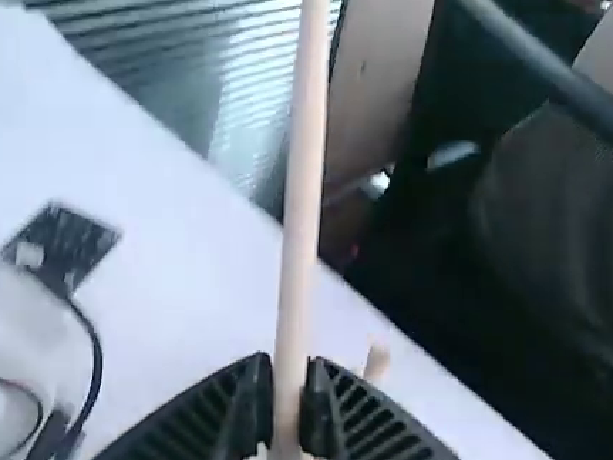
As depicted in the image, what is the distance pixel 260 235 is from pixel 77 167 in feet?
0.50

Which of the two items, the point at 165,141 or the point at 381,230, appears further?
the point at 381,230

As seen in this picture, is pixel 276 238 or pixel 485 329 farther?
pixel 485 329

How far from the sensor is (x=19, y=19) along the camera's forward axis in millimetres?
619

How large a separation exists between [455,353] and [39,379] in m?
0.52

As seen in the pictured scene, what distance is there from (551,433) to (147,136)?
1.785 ft

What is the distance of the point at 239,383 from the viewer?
0.12 meters

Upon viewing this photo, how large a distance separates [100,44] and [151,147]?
41.3cm

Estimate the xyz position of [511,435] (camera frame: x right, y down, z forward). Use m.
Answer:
(0.150, 0.150, 0.463)

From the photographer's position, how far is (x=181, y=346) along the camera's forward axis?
1.397 ft

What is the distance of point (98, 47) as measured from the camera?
2.933 feet

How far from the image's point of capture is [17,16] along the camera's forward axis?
62.2 cm

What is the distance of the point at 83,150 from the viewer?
0.53 metres

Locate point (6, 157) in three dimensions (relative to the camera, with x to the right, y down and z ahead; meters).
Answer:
(-0.227, -0.055, 0.493)

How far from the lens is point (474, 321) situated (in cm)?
74.6

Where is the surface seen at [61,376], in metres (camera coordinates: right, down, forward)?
(-0.147, 0.088, 0.384)

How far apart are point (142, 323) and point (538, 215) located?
440 mm

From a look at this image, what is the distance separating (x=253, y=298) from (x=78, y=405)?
0.484 ft

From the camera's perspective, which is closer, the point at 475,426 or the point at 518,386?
the point at 475,426

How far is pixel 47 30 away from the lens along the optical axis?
62.4 centimetres

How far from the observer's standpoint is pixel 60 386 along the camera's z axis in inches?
14.96
